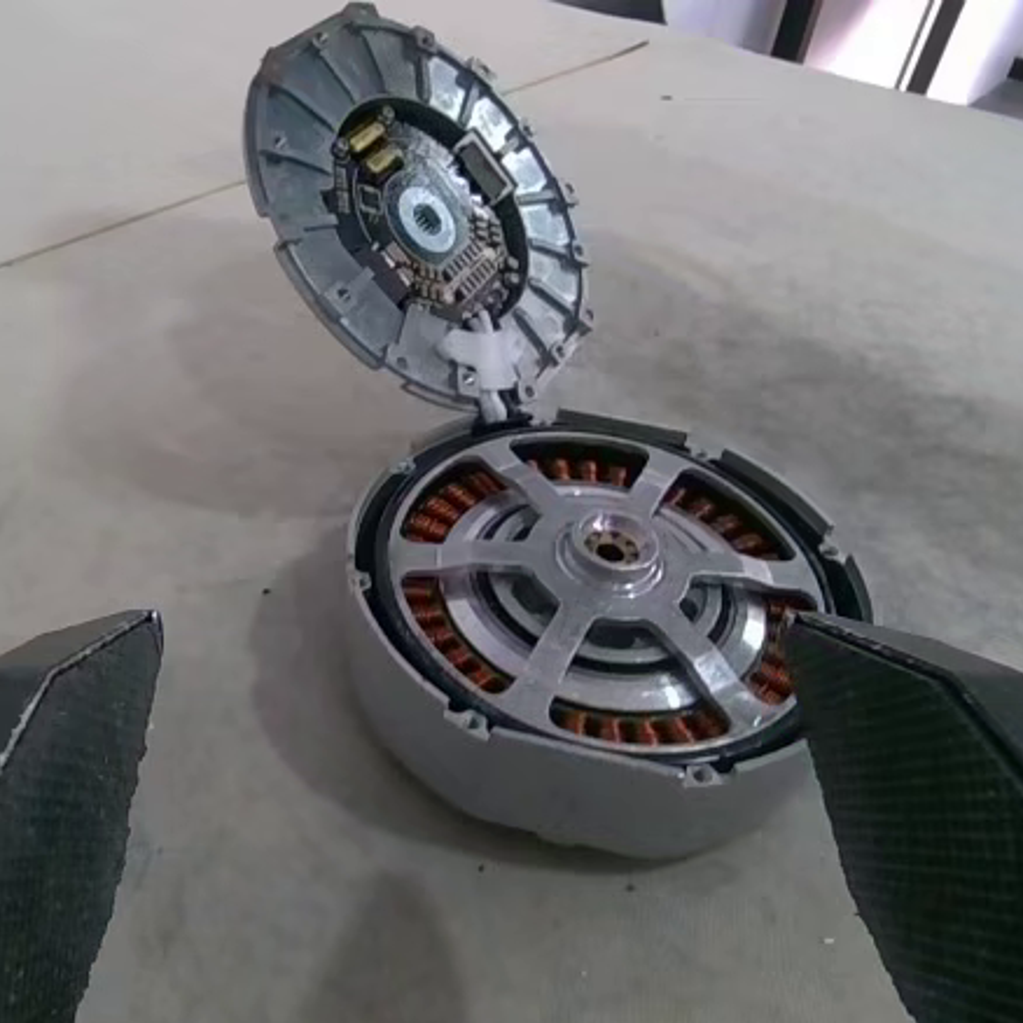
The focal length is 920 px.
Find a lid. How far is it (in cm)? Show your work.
Pixel: (416, 204)
Edges: (292, 41), (543, 386)
Size in the image = √((543 − 292)² + (386 − 41)²) = 427 px
Real size ≈ 9.0 cm
Depth = focal length × real size ÷ size in the image = 920 × 9.0 ÷ 427 = 19.4 cm
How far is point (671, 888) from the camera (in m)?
0.152
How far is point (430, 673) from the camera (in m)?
0.150
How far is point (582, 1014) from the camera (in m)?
0.136
